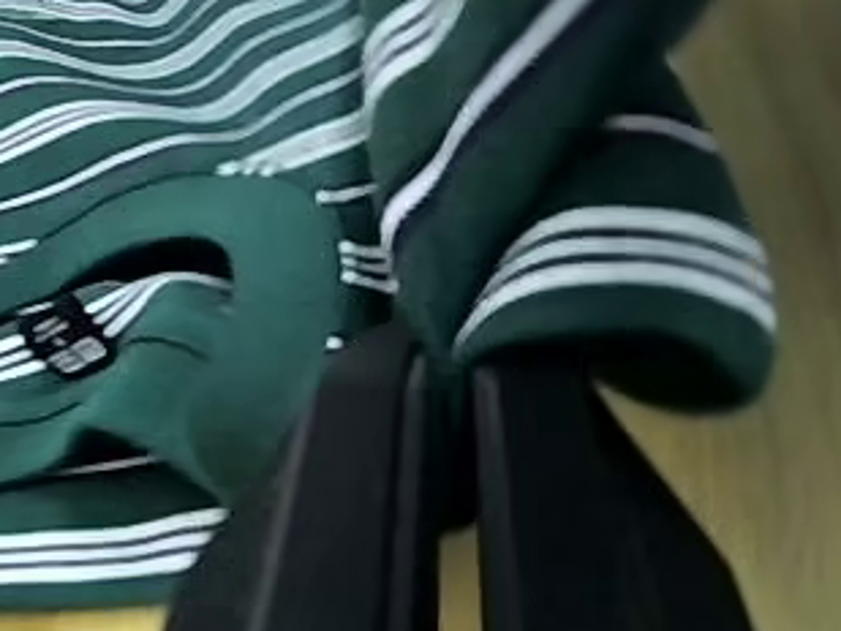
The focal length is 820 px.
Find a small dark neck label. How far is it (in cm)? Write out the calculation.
Position in the image: (58, 333)
Opposite edges: (40, 358), (92, 319)
Span in the image = sqrt((92 - 40)^2 + (358 - 319)^2) = 65 px
Actual span ≈ 1.4 cm
Distance from the camera = focal length * actual span / span in the image = 820 * 1.4 / 65 = 17.7 cm
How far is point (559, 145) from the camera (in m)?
0.09
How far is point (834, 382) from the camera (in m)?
0.15
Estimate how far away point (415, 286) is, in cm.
9.4
